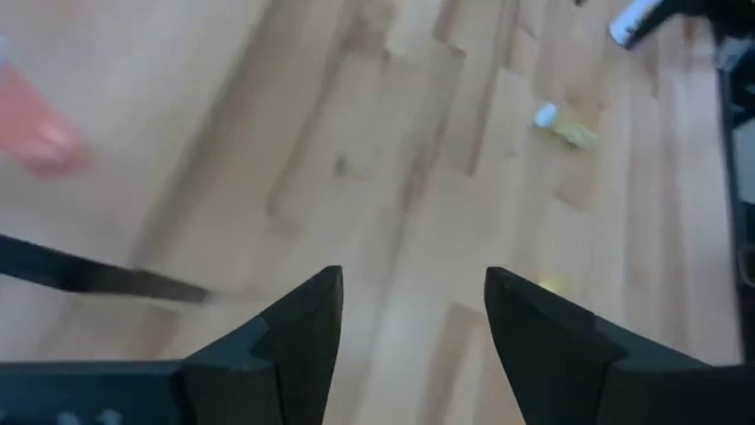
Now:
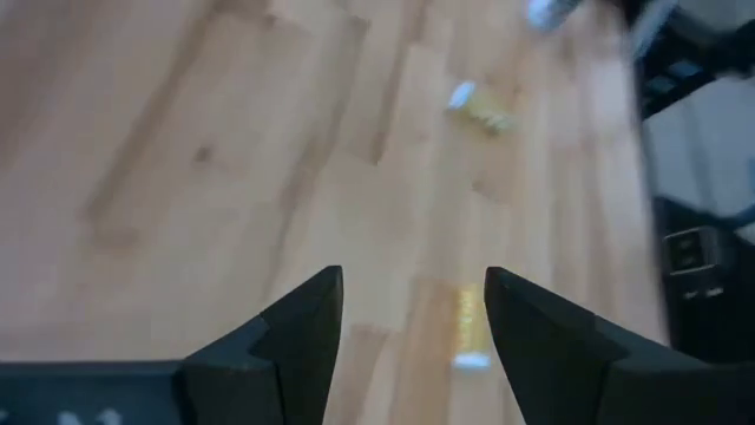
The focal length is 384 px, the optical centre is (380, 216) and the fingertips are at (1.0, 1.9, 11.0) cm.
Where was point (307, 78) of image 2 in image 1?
[415, 103]
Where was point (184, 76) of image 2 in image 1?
[324, 104]
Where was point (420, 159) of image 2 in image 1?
[509, 169]
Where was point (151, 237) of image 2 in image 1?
[307, 228]
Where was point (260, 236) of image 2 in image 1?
[382, 232]
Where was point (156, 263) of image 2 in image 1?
[311, 248]
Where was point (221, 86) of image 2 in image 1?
[351, 112]
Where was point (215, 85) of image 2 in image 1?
[347, 111]
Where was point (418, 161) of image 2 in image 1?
[507, 170]
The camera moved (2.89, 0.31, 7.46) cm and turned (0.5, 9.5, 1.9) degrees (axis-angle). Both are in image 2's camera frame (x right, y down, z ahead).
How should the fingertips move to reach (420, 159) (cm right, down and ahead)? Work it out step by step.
Match in image 1: (509, 169)
Lens distortion: small
With the camera's turn undone = (509, 169) rotated by (-0.5, -9.5, -1.9) degrees = (440, 171)
Parallax in x = 440 − 420 = 20 px
Pixels from centre = 440 − 380 = 60 px
Depth = (focal length × move right − pixels from centre × move ahead) ÷ parallax = (384 × 2.89 − 60 × 7.46) ÷ 20 = (1109.76 − 447.6) ÷ 20 = 662.16 ÷ 20 = 33.1 cm
Right of the camera = (x − centre x) × depth ÷ focal length = (420 − 380) × 33.1 ÷ 384 = 3.4 cm
Down from the camera = (y − centre y) × depth ÷ focal length = (159 − 216) × 33.1 ÷ 384 = -4.9 cm
Offset = (right, down, depth) − fingertips = (3.4, -4.9, 33.1) − (1.0, 1.9, 11.0) = (2.4, -6.8, 22.1) cm
Between the fingers? no
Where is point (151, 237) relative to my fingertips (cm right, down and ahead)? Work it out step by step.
Match in image 1: (307, 228)
Lens distortion: small
With the camera's turn undone = (307, 228) rotated by (-0.5, -9.5, -1.9) degrees = (239, 236)
Parallax in x = 239 − 151 = 88 px
Pixels from centre = 239 − 380 = -141 px
Depth = (focal length × move right − pixels from centre × move ahead) ÷ parallax = (384 × 2.89 − (-141) × 7.46) ÷ 88 = (1109.76 − (-1051.86)) ÷ 88 = 2161.62 ÷ 88 = 24.6 cm
Right of the camera ≈ -14.9 cm
Down from the camera ≈ 1.4 cm
Offset = (right, down, depth) − fingertips = (-14.9, 1.4, 24.6) − (1.0, 1.9, 11.0) = (-15.9, -0.5, 13.6) cm
Between the fingers? no
